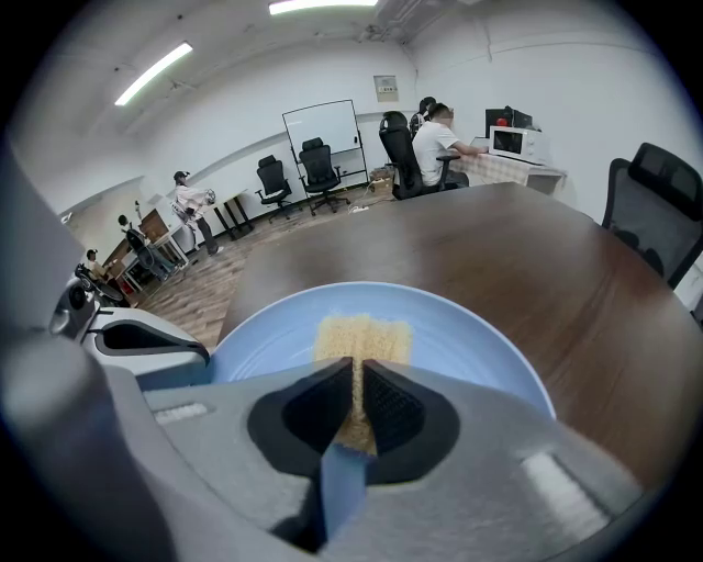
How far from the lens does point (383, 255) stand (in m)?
0.224

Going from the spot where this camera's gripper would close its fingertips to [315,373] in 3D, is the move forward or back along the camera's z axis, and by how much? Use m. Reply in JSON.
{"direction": "back", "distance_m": 0.030}

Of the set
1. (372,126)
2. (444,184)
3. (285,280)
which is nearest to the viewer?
(285,280)

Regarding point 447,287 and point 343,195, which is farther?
point 343,195

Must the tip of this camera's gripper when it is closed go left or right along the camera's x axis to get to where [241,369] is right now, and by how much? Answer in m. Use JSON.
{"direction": "left", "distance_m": 0.095}

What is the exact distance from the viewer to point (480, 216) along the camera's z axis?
0.828 ft

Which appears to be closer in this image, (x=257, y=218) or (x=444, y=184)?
(x=444, y=184)

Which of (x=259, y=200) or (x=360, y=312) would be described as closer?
(x=360, y=312)

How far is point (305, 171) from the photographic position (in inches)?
107.75

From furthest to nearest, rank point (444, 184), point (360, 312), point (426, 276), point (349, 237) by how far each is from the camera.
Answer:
point (444, 184)
point (349, 237)
point (426, 276)
point (360, 312)

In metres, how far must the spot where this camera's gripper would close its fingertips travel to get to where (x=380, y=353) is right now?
0.025

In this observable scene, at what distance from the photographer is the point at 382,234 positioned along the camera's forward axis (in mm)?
264

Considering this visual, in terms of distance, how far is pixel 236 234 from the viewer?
2984 millimetres

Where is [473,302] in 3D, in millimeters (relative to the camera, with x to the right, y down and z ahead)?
(116, 26, 142)

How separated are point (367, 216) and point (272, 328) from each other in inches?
10.66

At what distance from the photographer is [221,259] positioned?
7.840 ft

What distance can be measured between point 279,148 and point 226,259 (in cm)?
227.0

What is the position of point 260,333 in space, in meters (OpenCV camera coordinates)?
(-0.088, 0.053, 0.138)

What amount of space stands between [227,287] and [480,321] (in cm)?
236.5

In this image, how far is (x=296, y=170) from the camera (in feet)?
9.411

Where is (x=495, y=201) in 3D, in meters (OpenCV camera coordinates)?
(0.319, -0.170, 0.291)

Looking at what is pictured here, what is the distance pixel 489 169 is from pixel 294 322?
181.7 centimetres

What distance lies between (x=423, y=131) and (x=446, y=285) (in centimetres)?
173.3

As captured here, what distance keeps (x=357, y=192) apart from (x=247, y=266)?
134.61 inches

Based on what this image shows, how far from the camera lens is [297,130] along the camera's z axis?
2250mm

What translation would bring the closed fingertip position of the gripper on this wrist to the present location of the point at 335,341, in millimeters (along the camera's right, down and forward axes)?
(-8, -4, 12)

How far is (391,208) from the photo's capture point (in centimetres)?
33.8
